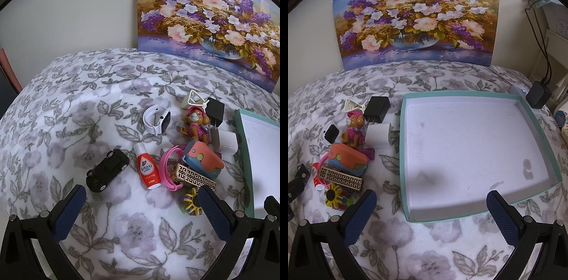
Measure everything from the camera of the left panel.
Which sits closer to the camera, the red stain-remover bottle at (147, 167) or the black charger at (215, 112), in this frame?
red stain-remover bottle

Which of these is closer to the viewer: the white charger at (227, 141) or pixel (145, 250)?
pixel (145, 250)

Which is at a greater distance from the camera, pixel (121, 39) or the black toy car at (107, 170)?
pixel (121, 39)

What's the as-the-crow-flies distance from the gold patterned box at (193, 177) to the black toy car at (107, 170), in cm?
12.1

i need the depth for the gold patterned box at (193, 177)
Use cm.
16.6

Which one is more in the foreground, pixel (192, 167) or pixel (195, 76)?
pixel (192, 167)

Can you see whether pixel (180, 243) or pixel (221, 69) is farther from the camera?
pixel (221, 69)

